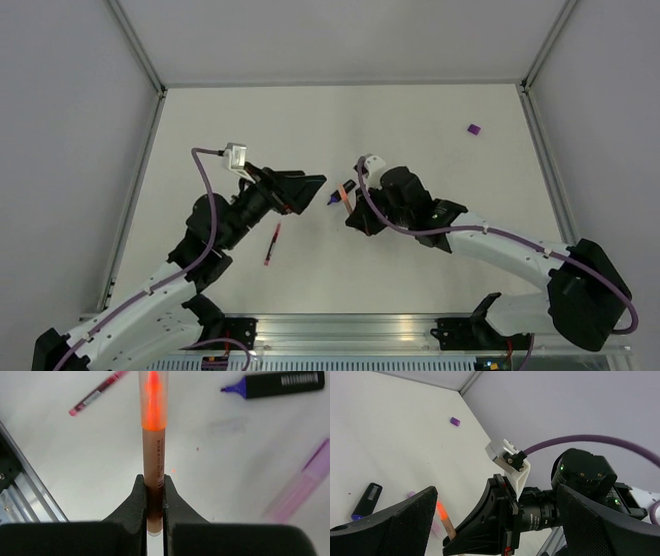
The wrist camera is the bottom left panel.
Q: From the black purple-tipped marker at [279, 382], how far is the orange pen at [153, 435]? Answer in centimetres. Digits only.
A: 18.0
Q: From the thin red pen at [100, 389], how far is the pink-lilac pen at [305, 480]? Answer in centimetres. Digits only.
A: 27.3
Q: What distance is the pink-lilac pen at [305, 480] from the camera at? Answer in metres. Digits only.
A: 0.214
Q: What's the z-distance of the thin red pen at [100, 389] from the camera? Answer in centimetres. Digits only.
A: 31.6
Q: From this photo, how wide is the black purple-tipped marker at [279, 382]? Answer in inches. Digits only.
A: 1.0
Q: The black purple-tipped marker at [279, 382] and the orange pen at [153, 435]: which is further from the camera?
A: black purple-tipped marker
